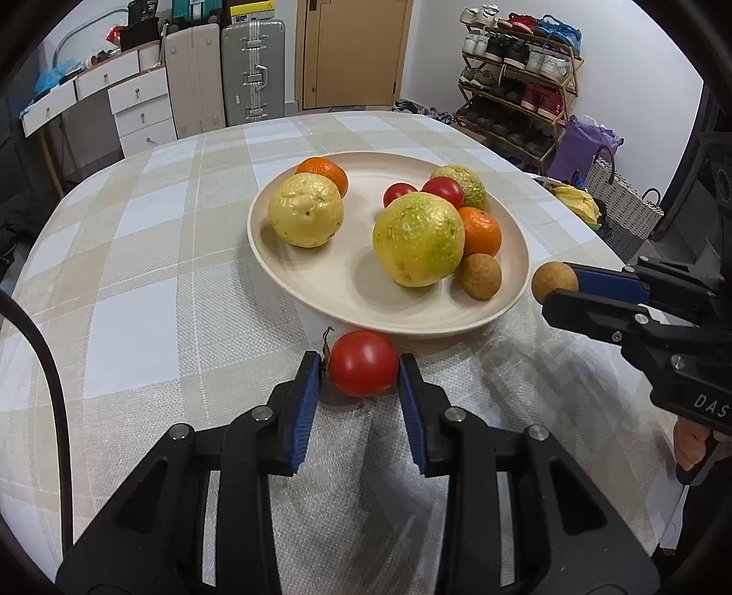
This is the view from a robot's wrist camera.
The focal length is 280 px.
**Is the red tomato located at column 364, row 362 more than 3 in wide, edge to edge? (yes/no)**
No

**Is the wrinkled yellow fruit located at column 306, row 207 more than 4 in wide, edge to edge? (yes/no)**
No

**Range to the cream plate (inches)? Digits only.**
6.7

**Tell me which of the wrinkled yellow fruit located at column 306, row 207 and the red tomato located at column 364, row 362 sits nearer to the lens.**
red tomato

